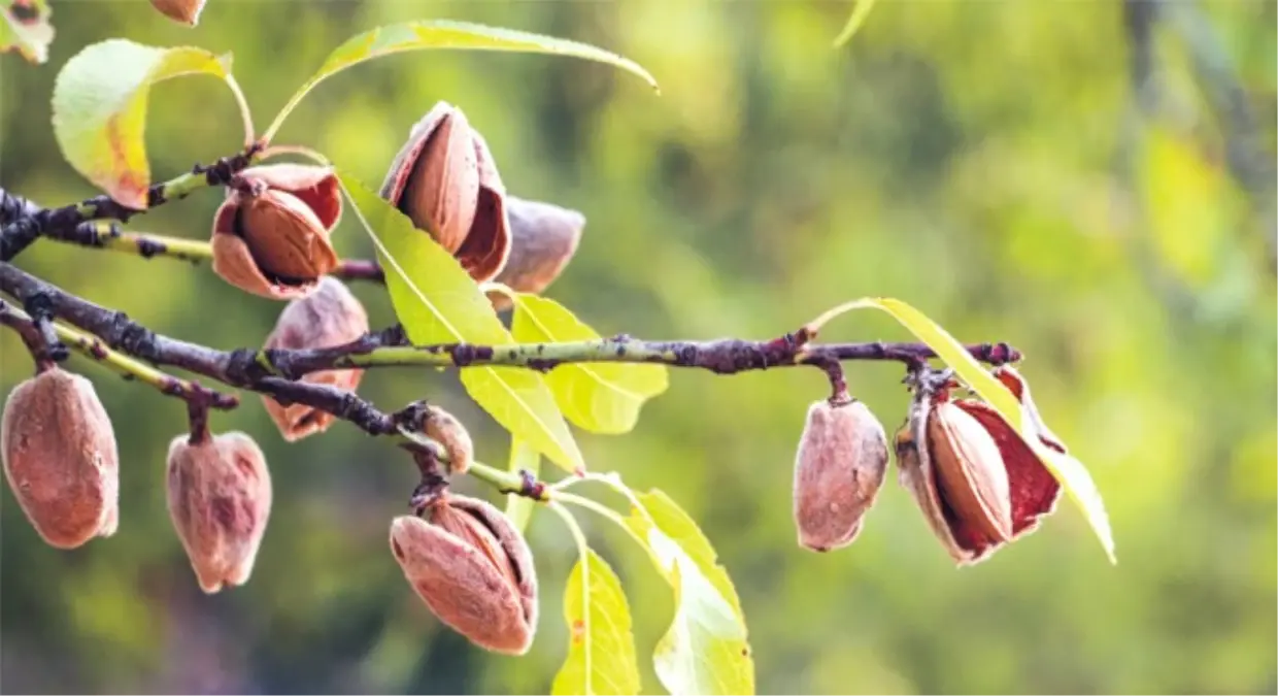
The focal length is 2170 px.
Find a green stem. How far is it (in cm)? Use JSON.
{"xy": [138, 368], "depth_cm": 46.8}
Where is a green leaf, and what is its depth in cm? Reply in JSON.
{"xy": [445, 38], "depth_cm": 45.8}
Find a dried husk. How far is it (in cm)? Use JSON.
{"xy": [452, 191], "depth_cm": 44.6}
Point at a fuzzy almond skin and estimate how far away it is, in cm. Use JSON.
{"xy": [315, 331], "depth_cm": 48.9}
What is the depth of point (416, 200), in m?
0.449
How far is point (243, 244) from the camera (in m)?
0.441
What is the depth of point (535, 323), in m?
0.491
